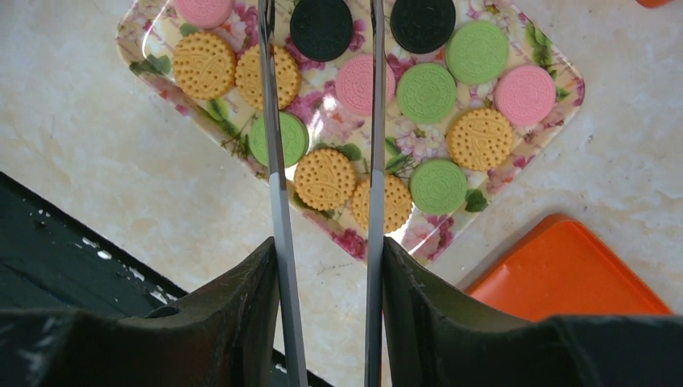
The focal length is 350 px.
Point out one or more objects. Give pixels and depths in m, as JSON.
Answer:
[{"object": "black cookie", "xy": [320, 28], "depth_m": 0.247}, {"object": "cookies", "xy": [425, 93], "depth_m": 0.258}]

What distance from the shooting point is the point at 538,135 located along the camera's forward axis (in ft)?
0.864

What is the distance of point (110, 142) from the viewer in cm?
28.5

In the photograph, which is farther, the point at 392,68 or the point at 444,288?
the point at 392,68

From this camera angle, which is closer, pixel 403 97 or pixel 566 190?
pixel 403 97

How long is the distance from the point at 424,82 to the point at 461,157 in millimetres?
62

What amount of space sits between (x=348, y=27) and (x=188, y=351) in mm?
244

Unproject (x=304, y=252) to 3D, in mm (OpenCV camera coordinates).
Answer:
(-32, 49, 298)

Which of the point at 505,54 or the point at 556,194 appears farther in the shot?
the point at 556,194

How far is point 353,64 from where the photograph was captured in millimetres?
256

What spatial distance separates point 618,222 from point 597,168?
2.00 inches

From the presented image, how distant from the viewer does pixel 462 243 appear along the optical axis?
29.2cm

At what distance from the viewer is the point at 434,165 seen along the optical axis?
0.879 feet

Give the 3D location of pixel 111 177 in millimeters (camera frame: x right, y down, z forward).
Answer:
(-194, -15, 291)

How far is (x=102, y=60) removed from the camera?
273 millimetres

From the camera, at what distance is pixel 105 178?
0.954ft

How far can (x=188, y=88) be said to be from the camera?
0.261m

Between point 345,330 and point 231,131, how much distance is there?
19.6cm
